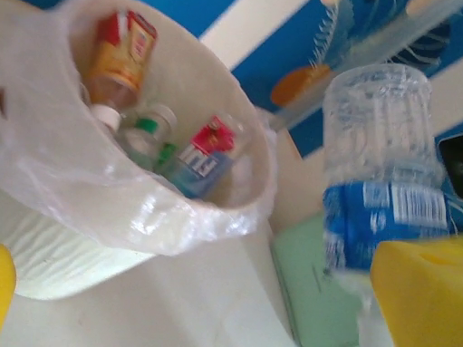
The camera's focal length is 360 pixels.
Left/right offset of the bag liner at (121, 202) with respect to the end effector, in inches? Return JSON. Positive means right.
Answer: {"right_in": -1.9}
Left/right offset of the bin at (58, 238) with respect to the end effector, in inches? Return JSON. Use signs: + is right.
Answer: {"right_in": -4.6}
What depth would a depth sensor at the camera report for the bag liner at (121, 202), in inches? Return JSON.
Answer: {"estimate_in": 9.9}
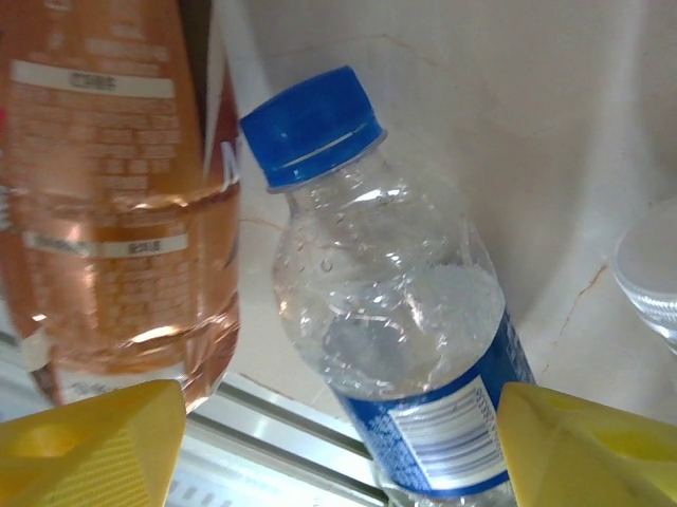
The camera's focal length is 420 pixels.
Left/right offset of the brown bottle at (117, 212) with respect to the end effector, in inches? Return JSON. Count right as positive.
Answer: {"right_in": -1.7}
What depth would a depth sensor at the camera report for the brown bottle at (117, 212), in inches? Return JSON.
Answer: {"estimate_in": 3.2}
